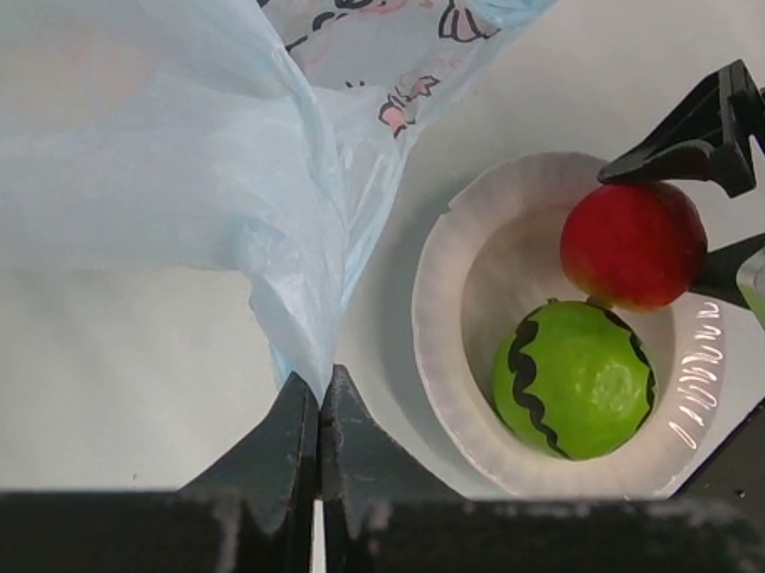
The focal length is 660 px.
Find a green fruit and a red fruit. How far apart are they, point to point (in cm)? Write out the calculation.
Green fruit: pixel (574, 373), depth ~ 31.9 cm
Red fruit: pixel (633, 239), depth ~ 33.9 cm
Offset across the image ~ 7.7 cm
Depth offset = 33.9 - 31.9 = 2.0 cm
Distance = sqrt(offset across the image**2 + depth offset**2) = sqrt(7.7**2 + 2.0**2) = 8.0 cm
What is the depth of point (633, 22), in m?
0.47
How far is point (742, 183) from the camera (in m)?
0.29
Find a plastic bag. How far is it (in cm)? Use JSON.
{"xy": [36, 79], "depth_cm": 31.5}
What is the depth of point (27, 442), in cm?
31.9
